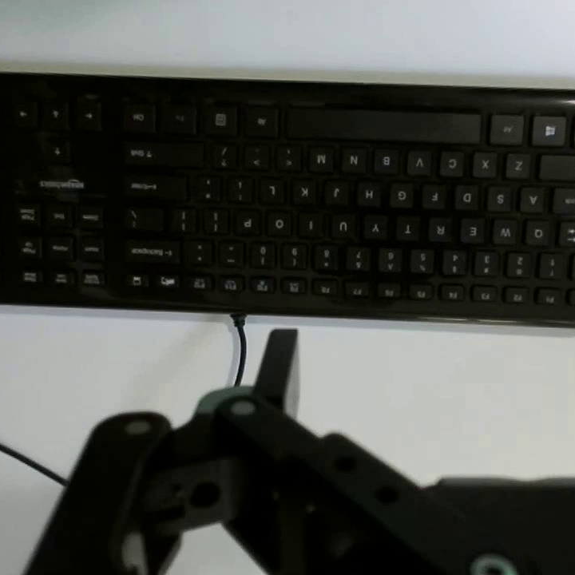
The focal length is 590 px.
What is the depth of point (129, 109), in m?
0.340
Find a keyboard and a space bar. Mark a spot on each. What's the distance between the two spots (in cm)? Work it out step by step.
Keyboard: at (293, 198), depth ≈ 34.4 cm
Space bar: at (315, 124), depth ≈ 33.8 cm
Offset in the image plane ≈ 4.3 cm
Depth offset = 34.4 − 33.8 = 0.6 cm
Straight-line distance = √(offset in the image plane² + depth offset²) = √(4.3² + 0.6²) = 4.3 cm
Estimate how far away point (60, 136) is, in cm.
34.6
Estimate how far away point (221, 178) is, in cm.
34.7
